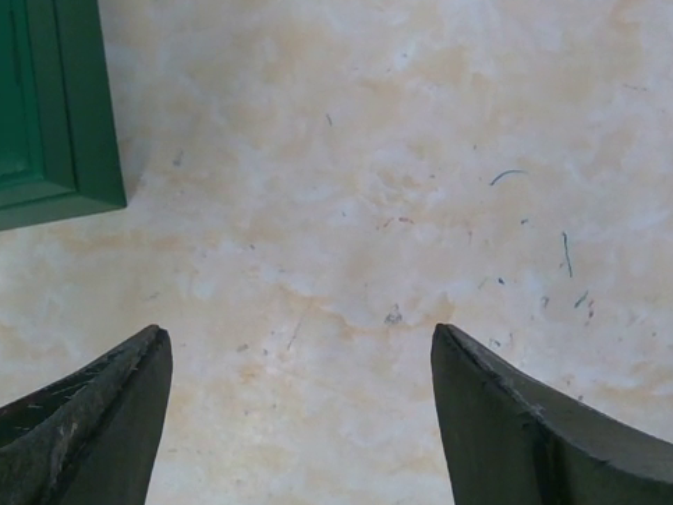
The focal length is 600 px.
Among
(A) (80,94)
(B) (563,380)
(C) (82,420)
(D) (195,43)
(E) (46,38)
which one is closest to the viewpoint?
(C) (82,420)

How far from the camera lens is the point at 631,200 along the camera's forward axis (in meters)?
0.334

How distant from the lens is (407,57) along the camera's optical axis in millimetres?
346

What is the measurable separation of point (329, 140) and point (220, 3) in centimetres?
10.6

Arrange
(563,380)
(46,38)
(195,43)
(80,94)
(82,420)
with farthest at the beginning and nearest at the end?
(195,43) → (563,380) → (80,94) → (46,38) → (82,420)

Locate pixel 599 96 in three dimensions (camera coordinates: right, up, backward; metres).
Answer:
(0.146, 0.086, -0.338)

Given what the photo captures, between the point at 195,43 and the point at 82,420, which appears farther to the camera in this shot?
the point at 195,43

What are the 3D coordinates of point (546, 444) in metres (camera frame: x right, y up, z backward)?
(0.028, -0.025, -0.080)

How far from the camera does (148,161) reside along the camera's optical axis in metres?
0.352

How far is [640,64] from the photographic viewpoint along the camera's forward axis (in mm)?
338

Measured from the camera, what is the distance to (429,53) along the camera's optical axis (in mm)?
345

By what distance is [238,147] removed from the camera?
1.146 feet

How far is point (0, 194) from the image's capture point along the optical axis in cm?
27.5

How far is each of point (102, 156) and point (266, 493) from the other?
0.209 m

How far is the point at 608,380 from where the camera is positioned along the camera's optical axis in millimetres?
331

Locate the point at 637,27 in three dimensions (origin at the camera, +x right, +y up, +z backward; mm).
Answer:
(167, 125, -339)

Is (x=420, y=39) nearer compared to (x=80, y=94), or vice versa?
(x=80, y=94)

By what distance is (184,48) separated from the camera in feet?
1.162

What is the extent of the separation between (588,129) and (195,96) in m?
0.224

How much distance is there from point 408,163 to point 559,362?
0.137 m

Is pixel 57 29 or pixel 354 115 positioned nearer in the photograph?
pixel 57 29

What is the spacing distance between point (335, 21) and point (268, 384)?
0.696 feet

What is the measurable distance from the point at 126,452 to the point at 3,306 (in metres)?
0.292
